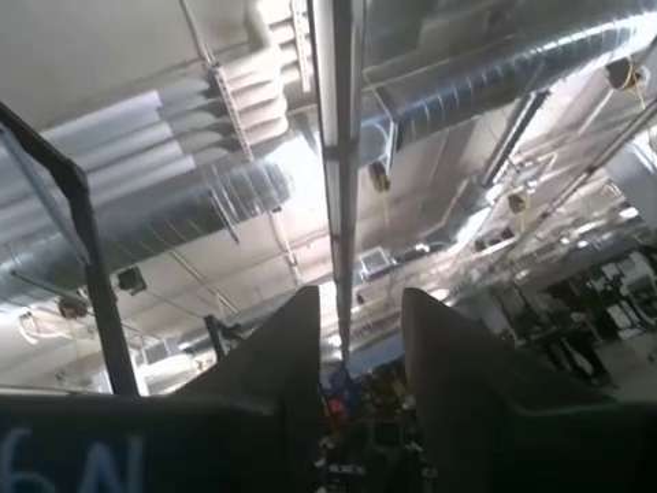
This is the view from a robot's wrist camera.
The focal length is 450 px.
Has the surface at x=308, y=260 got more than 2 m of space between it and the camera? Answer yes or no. yes
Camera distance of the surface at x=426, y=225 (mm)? The depth is 4967 mm.
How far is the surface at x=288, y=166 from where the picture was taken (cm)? Somewhere near 270.2 cm.
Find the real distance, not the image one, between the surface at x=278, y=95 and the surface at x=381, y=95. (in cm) 89.7 cm or so.
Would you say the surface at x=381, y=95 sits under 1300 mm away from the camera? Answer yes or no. no
